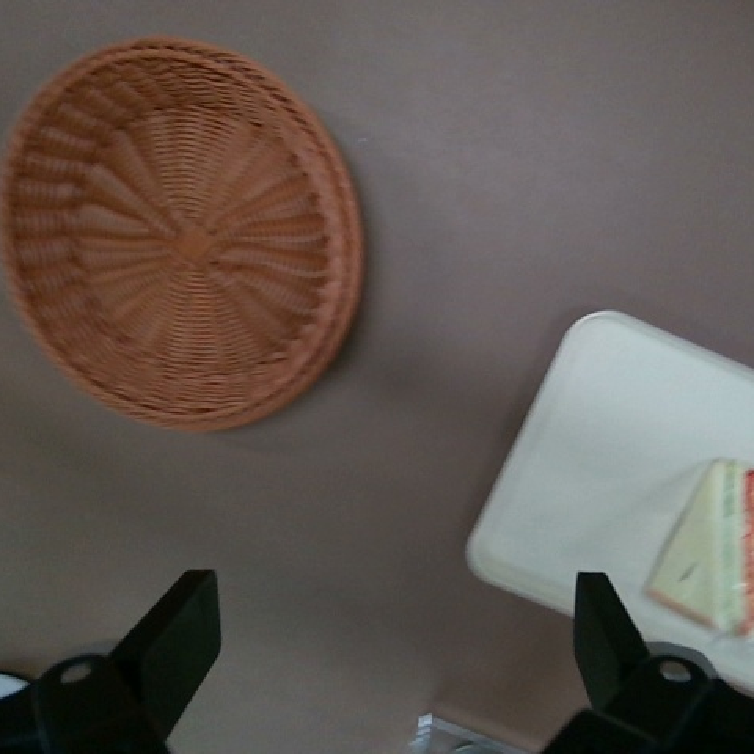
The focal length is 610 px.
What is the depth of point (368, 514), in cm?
56.0
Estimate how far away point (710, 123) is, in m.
0.47
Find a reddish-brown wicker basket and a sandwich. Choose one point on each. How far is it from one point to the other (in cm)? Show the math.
Reddish-brown wicker basket: pixel (176, 236), depth ≈ 50.2 cm
Sandwich: pixel (715, 547), depth ≈ 51.7 cm
Difference in the image plane ≈ 52.3 cm
Depth difference = 51.7 - 50.2 = 1.5 cm
Straight-line distance = sqrt(difference in the image plane^2 + depth difference^2) = sqrt(52.3^2 + 1.5^2) = 52.3 cm
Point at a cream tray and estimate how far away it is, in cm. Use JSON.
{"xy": [616, 454], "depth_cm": 53.1}
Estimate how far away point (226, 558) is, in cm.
57.9
